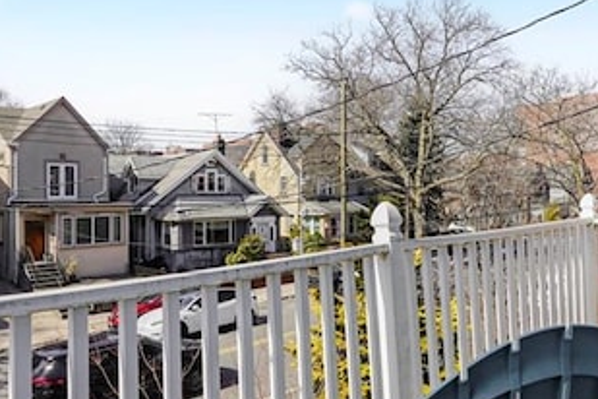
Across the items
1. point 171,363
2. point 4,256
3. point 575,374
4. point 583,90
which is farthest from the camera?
point 4,256

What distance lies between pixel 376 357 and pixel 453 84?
63.0 feet

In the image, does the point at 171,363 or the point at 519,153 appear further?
the point at 519,153

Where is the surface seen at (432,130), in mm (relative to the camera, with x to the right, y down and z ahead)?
(4580, -2348, 20372)

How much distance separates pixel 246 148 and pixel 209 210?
6942 millimetres

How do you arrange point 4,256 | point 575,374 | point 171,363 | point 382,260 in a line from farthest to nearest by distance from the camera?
1. point 4,256
2. point 382,260
3. point 171,363
4. point 575,374

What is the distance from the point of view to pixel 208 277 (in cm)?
185

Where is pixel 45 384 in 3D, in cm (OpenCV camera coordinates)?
(-310, 228, 807)

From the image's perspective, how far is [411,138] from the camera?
20.7 meters

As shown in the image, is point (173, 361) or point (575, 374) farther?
point (173, 361)

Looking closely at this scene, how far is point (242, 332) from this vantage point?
1997 millimetres

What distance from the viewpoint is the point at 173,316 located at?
1855 millimetres

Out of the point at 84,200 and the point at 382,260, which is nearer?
the point at 382,260

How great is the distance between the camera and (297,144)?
90.5 feet

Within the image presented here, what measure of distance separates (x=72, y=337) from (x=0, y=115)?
76.8 ft

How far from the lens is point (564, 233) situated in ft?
12.0

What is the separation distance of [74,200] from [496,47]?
1575cm

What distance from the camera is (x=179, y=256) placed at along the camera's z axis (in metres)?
24.4

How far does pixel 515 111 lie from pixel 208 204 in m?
12.5

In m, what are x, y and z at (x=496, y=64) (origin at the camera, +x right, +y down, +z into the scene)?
(6.71, -4.57, 20.01)

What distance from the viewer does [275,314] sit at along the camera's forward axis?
6.96 ft

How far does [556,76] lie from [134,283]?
20.4m

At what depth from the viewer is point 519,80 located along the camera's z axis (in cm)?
1977
